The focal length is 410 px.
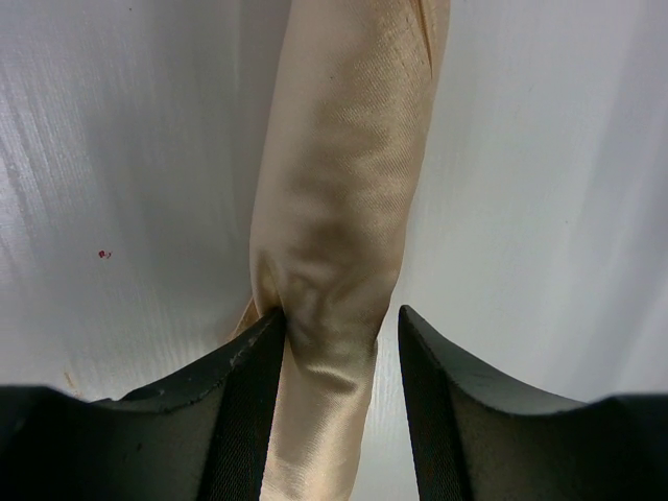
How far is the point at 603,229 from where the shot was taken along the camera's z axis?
0.782 feet

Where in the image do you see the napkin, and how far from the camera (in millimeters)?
[344,188], 119 millimeters

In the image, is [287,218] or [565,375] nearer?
[287,218]

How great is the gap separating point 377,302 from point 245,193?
5.5cm

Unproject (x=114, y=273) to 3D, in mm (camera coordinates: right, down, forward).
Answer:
(-65, 6, 118)

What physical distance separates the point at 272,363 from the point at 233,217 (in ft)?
0.15

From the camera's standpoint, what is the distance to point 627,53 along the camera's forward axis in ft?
0.59

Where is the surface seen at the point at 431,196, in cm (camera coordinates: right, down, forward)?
(3.6, -2.2, 16.2)

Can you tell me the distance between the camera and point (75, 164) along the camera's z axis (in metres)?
0.10

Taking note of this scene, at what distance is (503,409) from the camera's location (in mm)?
49

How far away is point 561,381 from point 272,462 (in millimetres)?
252

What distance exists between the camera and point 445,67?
0.453ft

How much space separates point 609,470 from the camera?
0.04 meters

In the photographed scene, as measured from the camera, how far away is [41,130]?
0.310 feet

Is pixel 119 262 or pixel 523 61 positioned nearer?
pixel 119 262

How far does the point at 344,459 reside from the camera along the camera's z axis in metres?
0.16

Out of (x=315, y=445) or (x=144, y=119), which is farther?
(x=315, y=445)
